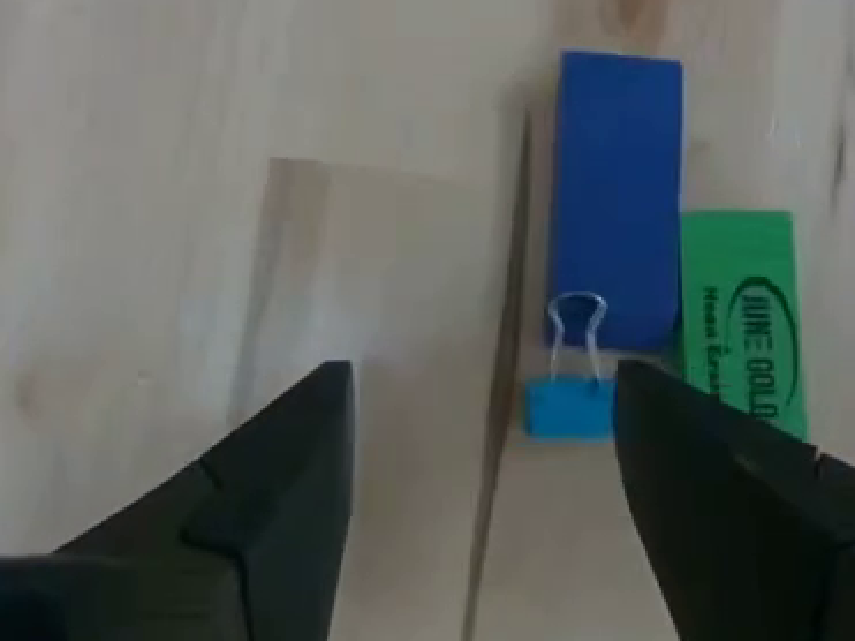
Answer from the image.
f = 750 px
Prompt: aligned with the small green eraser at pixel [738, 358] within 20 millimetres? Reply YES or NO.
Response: NO

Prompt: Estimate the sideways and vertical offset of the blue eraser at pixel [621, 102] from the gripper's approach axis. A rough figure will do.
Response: right 22 millimetres and up 36 millimetres

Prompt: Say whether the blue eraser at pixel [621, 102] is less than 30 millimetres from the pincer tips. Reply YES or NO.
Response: NO

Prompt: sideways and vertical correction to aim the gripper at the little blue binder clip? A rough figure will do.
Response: right 12 millimetres and down 8 millimetres

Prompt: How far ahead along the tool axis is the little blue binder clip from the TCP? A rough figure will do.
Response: roughly 10 millimetres

